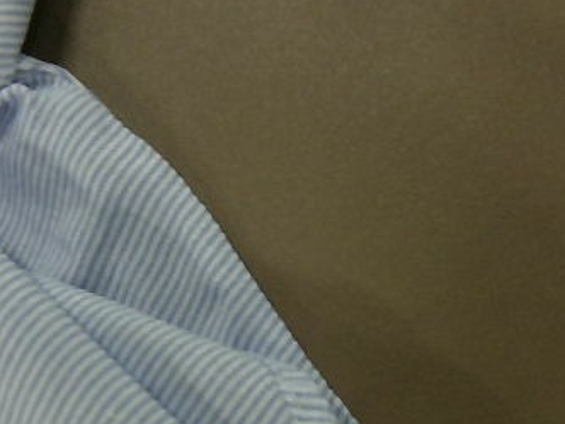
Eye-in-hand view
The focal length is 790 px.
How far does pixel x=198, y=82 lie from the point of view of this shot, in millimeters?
Pixel x=198, y=82 sits about 193 millimeters away.
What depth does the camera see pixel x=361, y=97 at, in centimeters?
The camera is 18.0 centimeters from pixel x=361, y=97.
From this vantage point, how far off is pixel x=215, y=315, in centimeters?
Looks like 18.1 centimeters.
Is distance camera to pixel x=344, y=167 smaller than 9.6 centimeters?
no
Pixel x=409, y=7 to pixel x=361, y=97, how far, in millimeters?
The distance is about 22 millimeters.
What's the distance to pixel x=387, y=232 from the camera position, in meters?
That's 0.174 meters.
